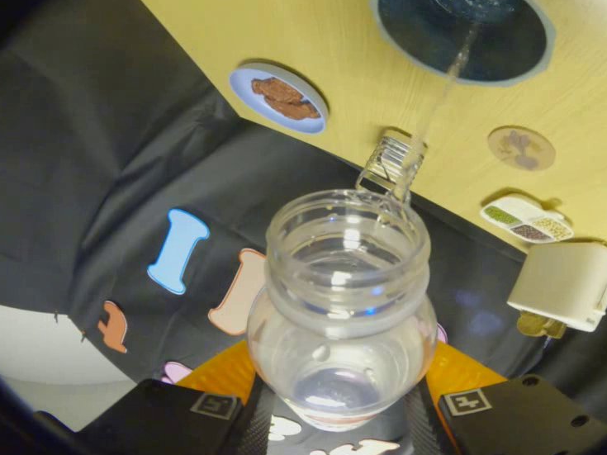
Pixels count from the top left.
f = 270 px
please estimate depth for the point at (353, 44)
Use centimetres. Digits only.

22.6

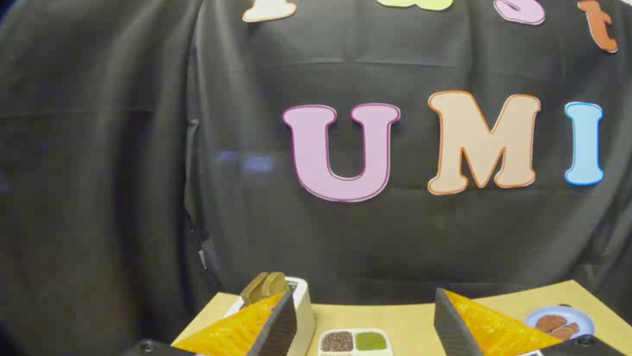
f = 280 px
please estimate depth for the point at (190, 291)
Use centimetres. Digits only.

81.4

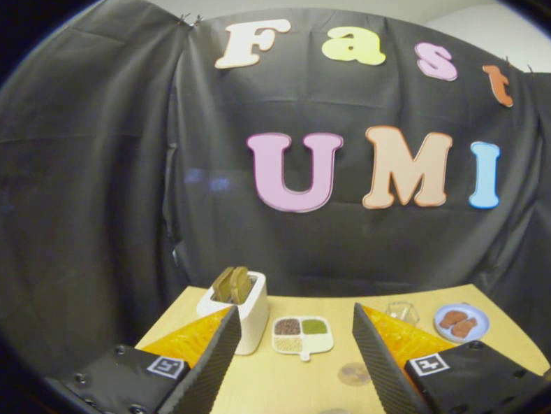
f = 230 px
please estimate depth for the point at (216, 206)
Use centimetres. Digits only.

81.4

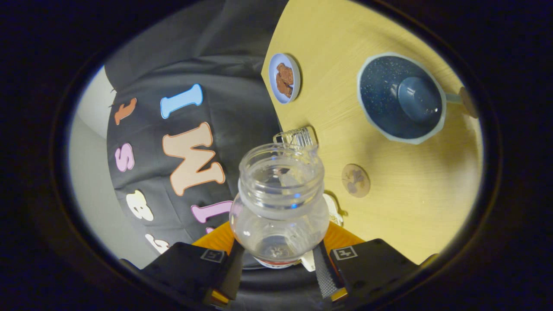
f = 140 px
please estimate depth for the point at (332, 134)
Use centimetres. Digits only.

29.7

